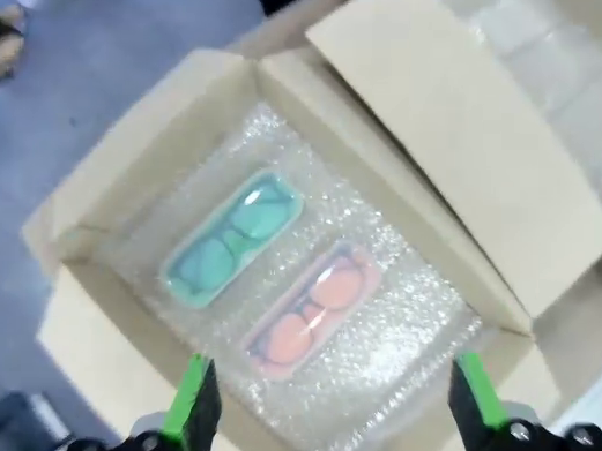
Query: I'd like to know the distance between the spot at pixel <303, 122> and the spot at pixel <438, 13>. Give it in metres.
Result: 0.181 m
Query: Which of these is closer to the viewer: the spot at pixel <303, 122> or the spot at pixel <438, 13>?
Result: the spot at pixel <438, 13>
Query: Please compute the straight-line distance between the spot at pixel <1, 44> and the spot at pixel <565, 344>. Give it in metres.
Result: 1.968 m
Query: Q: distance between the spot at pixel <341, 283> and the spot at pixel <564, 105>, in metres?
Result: 0.360 m
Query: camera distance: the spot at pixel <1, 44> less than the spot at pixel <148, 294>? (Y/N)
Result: N
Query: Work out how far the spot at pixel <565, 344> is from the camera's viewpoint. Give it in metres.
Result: 0.420 m
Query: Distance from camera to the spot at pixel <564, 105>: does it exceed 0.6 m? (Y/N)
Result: N
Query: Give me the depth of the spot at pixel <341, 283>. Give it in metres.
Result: 0.428 m
